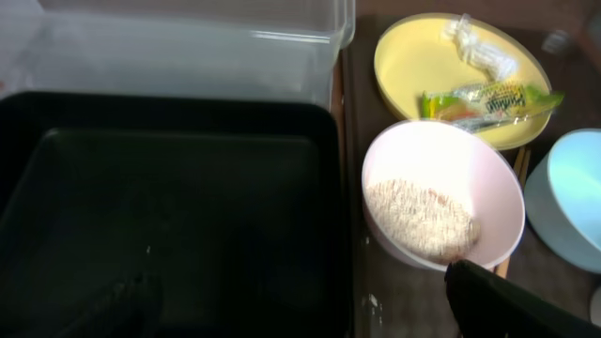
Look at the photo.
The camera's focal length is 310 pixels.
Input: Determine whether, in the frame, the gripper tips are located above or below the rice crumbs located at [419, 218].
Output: Below.
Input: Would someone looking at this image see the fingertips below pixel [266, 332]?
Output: No.
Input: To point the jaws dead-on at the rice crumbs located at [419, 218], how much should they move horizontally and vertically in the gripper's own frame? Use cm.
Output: Right by 9.2 cm; down by 6.8 cm.
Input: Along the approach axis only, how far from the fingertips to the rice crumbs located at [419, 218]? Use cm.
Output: 12.9 cm.
